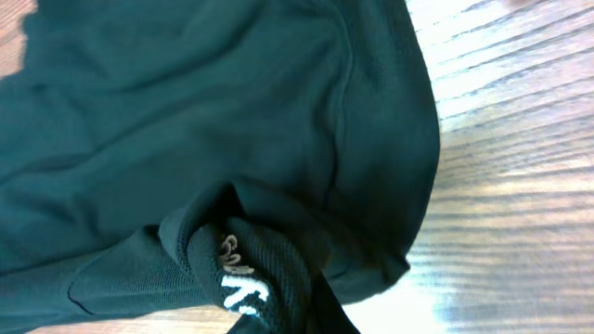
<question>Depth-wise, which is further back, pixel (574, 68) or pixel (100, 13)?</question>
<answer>Pixel (100, 13)</answer>
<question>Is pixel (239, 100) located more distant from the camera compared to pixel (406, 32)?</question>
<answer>Yes</answer>
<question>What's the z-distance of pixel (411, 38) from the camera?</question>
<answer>6.3 in</answer>
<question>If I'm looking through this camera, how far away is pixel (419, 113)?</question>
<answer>6.4 in</answer>
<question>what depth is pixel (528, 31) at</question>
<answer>5.8 in</answer>
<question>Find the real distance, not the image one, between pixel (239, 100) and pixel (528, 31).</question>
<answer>6.4 in</answer>
